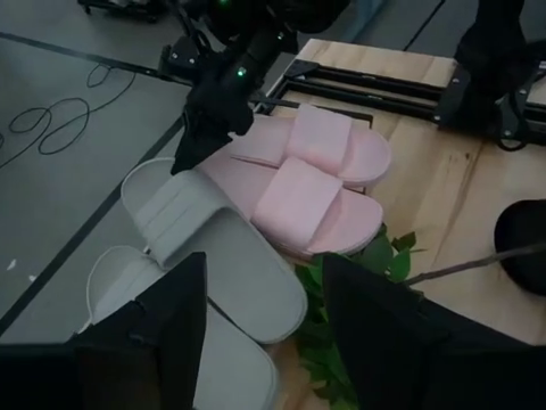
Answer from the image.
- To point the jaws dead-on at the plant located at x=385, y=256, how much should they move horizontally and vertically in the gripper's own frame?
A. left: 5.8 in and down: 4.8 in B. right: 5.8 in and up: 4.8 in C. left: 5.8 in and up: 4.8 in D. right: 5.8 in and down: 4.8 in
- D
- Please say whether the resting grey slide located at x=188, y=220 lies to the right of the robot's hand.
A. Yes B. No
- B
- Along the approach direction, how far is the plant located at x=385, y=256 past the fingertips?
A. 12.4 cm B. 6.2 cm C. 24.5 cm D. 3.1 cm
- C
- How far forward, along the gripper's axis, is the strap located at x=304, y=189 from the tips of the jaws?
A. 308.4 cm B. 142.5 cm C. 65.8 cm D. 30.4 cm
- D
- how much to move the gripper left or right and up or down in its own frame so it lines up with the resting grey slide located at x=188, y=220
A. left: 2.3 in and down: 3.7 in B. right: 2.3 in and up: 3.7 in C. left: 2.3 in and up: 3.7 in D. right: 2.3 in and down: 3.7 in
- A
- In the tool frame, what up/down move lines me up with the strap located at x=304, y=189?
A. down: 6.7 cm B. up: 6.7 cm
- A
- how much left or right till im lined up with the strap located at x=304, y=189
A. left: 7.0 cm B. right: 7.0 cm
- B
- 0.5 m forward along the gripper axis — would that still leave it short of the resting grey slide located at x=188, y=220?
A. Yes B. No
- B
